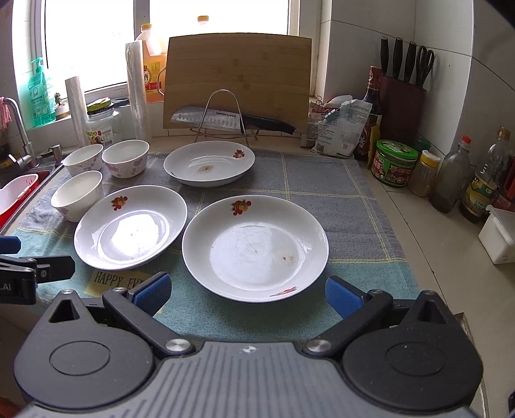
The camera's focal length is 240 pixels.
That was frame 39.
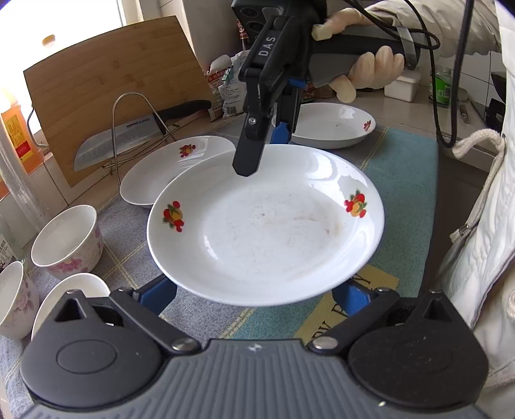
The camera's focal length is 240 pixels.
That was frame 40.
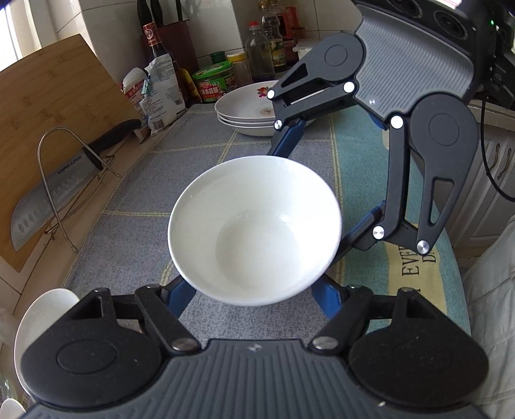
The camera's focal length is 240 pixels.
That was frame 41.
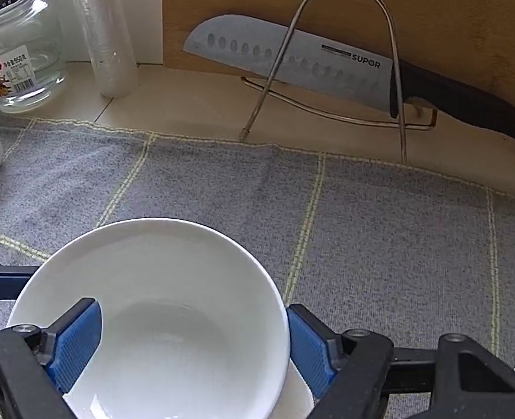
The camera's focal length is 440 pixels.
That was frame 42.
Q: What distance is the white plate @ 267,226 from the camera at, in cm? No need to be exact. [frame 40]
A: 19 cm
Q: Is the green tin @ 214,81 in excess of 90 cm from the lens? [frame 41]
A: no
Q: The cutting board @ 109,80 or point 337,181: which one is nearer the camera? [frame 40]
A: point 337,181
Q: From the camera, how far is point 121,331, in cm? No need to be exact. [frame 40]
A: 6 cm
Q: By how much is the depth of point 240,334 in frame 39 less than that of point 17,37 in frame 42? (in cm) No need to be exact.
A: 15 cm
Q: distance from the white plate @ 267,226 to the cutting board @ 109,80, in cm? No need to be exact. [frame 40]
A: 40 cm
